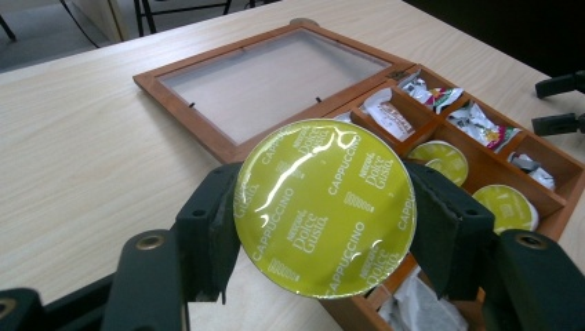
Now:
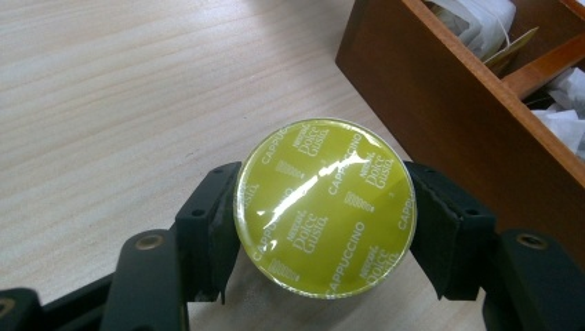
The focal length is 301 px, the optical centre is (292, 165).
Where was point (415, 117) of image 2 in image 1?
hidden
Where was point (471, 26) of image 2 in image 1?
hidden
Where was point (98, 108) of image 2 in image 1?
[92, 257]
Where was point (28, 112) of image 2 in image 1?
[49, 267]
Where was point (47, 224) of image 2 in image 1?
out of view
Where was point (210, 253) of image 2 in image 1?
on the gripper
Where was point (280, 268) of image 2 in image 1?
moved
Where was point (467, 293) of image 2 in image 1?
on the gripper
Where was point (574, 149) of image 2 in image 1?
hidden
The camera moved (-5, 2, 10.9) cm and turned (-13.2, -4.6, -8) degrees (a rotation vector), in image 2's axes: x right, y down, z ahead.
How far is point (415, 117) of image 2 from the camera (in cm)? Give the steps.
Same point in image 1: hidden, so can't triangulate
Depth ≈ 12.4 cm
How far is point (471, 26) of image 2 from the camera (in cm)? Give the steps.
Same point in image 1: hidden, so can't triangulate
Depth ≈ 11.1 cm
